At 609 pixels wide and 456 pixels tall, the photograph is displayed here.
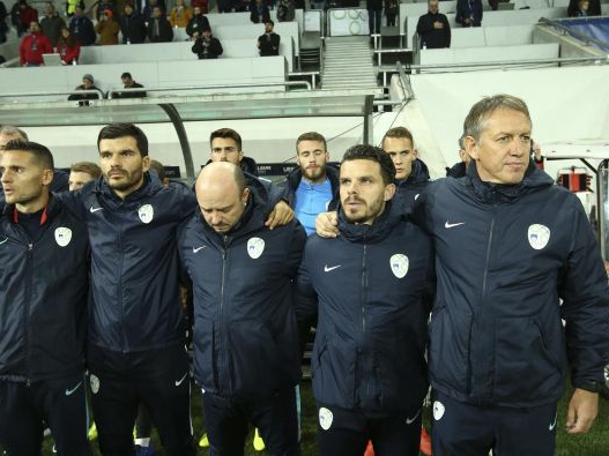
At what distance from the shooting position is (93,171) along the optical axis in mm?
4687

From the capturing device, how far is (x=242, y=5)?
18.1m

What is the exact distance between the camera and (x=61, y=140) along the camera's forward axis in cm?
840

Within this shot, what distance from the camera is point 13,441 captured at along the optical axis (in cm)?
326

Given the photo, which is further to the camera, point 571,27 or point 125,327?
point 571,27

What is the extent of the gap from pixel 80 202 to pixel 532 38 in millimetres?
14346

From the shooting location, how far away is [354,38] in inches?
649

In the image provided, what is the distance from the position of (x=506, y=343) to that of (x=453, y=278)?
1.10 feet

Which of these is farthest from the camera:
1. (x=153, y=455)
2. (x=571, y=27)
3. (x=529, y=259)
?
(x=571, y=27)

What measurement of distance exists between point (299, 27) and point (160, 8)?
3780 millimetres

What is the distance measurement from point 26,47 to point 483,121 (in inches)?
597

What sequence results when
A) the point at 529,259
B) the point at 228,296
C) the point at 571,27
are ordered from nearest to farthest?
the point at 529,259
the point at 228,296
the point at 571,27

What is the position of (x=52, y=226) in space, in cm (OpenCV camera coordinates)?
(-135, -1, 331)

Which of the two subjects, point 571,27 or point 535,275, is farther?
point 571,27

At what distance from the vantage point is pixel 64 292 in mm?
3264

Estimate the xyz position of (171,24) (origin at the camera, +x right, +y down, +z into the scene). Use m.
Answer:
(-3.58, -5.48, 16.60)

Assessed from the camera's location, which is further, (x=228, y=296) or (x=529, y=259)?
(x=228, y=296)

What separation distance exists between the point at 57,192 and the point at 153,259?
1164 millimetres

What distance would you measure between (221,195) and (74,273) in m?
0.97

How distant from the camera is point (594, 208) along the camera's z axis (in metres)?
5.30

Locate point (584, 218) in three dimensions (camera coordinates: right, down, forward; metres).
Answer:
(1.16, -0.04, 2.56)

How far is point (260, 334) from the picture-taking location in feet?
9.87

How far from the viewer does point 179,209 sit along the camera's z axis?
11.1ft
